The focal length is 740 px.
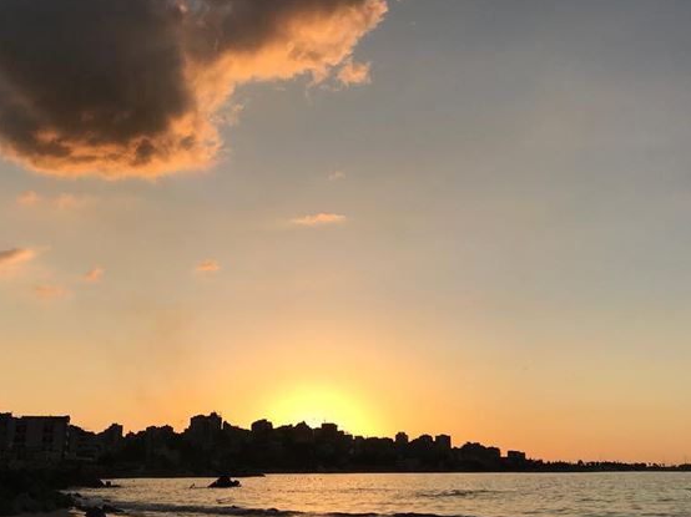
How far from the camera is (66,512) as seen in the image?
191 ft

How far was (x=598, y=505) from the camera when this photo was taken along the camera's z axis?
262 ft

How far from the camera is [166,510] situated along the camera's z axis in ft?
259

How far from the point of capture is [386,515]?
66.4 metres

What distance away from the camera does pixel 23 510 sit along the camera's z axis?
52479 millimetres
